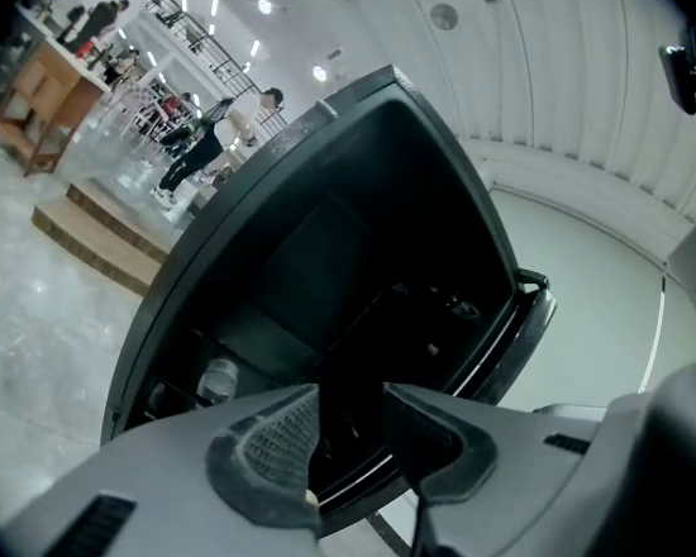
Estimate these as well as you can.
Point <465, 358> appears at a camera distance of 24 cm.
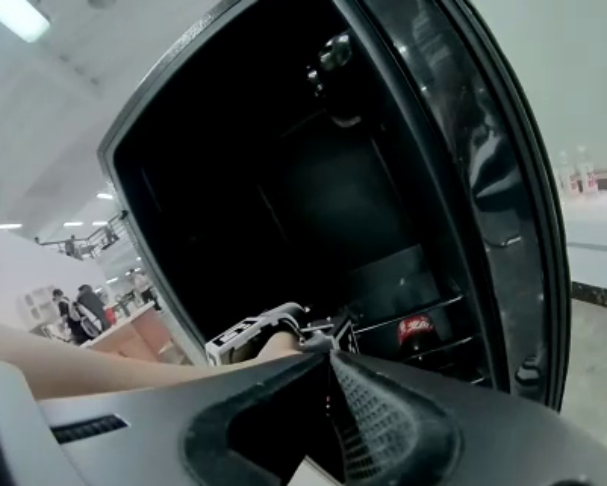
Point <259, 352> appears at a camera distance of 24 cm.
